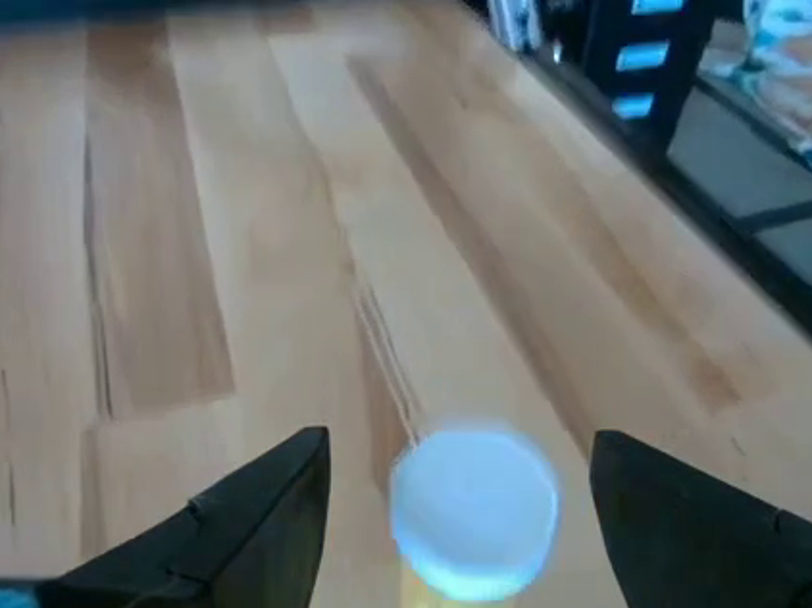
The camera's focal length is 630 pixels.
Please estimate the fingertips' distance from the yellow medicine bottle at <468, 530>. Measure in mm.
Roughly 17mm.
